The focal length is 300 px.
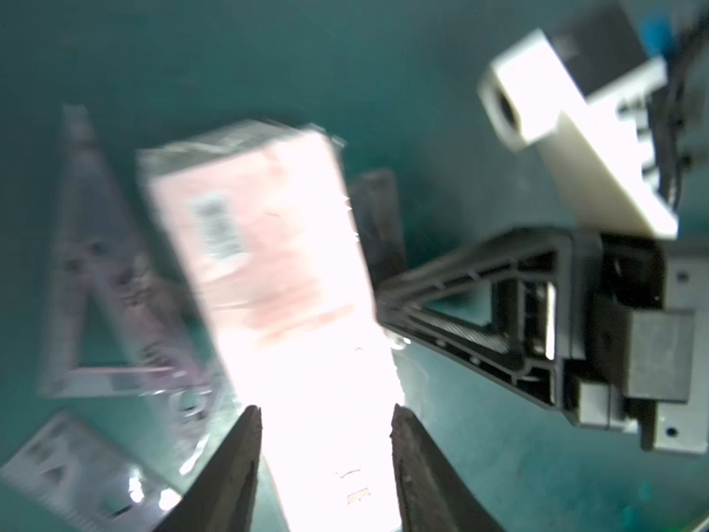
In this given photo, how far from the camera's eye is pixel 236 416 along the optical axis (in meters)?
0.15

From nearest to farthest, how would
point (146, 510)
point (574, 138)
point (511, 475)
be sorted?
point (574, 138) < point (146, 510) < point (511, 475)

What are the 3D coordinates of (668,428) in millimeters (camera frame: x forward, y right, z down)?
(107, 101, 49)

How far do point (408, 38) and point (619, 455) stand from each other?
0.34 m

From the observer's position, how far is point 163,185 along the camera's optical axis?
0.376 ft

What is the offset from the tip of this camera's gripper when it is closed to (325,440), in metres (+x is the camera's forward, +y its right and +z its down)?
(0.048, -0.006, 0.030)

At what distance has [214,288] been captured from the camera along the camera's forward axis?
12.3 centimetres

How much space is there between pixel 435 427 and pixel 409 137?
0.558 ft

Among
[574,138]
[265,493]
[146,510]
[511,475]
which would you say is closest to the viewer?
[574,138]

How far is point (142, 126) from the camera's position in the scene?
0.13 m

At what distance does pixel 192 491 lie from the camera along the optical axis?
6.2 cm

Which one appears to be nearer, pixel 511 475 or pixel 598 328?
pixel 598 328

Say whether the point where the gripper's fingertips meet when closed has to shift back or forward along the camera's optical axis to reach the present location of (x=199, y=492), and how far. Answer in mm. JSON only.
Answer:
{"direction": "back", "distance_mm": 34}

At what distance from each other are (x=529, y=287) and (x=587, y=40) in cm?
8.4

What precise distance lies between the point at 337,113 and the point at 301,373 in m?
0.13

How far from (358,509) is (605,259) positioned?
0.15 metres

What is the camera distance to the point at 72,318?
118 millimetres

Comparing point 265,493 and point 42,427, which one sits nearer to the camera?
point 42,427

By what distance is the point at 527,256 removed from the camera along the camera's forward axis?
0.415 feet

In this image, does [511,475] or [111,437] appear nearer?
[111,437]

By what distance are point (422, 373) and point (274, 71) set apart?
0.18 m

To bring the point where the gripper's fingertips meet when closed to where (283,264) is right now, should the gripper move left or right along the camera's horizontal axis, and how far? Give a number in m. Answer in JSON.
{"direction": "left", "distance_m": 0.023}

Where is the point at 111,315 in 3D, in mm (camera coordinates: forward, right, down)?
(124, -108, 21)

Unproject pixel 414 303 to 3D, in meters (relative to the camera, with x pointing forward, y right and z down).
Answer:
(0.143, 0.027, 0.016)

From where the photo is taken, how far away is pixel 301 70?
0.15 meters

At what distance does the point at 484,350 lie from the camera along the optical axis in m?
0.14

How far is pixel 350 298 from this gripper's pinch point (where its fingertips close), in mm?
56
